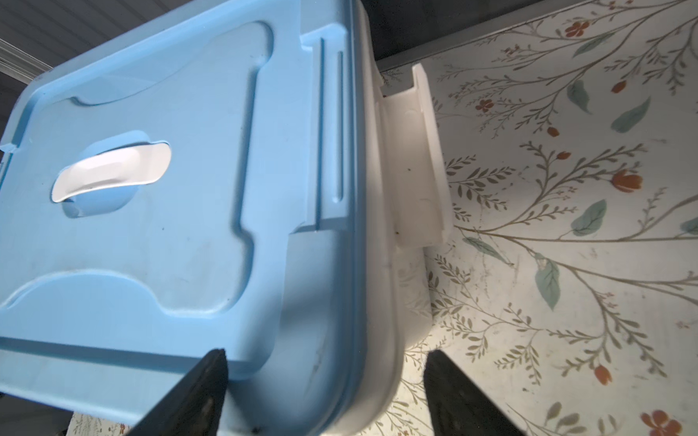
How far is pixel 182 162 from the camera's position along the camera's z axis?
5.77 inches

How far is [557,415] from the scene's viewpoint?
0.654 feet

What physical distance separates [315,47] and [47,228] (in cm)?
21.9

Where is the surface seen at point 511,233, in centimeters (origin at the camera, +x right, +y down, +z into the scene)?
(13.9, 1.3, 24.3)

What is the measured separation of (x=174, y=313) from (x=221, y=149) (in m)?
0.081

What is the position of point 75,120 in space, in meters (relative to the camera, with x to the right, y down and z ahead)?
(-0.229, -0.077, 0.200)

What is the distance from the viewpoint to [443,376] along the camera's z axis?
0.086 metres

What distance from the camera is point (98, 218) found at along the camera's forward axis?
0.155 m

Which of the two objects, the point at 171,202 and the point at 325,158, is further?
the point at 171,202

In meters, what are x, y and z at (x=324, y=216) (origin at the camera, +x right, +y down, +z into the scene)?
(-0.011, -0.001, 0.106)

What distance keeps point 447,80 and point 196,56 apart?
0.265 m

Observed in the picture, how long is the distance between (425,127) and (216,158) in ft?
0.377

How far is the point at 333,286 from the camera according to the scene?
0.096 meters

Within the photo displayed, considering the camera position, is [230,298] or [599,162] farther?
[599,162]

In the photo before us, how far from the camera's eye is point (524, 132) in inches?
10.26

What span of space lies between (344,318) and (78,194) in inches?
8.20

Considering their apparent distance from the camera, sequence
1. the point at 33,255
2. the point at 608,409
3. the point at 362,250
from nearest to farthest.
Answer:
the point at 362,250
the point at 33,255
the point at 608,409

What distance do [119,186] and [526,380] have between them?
31.2cm

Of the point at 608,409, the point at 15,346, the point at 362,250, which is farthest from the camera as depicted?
the point at 608,409

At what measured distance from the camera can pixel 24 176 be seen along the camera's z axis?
20.0 centimetres

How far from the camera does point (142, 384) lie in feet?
0.342

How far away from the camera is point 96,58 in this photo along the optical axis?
204 millimetres

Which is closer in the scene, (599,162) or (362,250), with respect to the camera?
(362,250)
